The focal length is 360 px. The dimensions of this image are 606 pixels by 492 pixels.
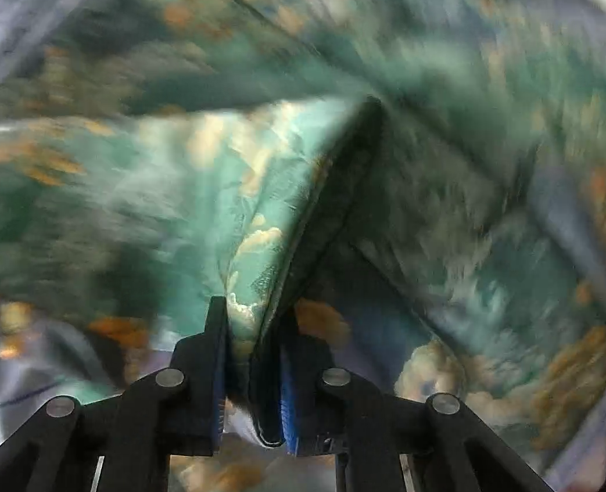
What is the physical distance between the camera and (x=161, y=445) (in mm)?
61

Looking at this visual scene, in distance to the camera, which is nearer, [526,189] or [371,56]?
[526,189]

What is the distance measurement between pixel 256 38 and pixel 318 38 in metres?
0.051

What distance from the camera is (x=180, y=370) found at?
77mm

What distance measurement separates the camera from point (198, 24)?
273 mm

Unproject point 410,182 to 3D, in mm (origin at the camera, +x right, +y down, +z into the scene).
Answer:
(59, -34, 188)

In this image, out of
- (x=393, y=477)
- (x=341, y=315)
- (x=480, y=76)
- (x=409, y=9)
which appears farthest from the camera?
(x=409, y=9)

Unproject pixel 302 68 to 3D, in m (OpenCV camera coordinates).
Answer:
(0.003, -0.126, 0.236)

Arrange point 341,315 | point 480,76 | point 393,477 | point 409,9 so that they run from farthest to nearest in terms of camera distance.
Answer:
point 409,9 > point 480,76 > point 341,315 > point 393,477

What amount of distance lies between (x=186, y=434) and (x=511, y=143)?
0.222 meters

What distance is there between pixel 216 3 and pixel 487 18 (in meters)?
0.270

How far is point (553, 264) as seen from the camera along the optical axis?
0.160 metres

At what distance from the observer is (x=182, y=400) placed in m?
0.071

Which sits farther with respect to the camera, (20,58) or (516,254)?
(20,58)

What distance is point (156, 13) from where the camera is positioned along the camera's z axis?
0.932 ft

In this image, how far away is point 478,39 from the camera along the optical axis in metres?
0.249

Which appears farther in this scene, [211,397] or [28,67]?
[28,67]

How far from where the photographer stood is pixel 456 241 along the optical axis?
17.2cm

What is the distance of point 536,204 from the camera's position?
0.173m

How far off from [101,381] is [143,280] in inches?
2.20

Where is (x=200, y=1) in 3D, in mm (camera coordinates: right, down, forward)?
(-95, -243, 287)

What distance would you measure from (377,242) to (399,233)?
1.3 cm

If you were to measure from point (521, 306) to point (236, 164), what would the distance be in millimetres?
156
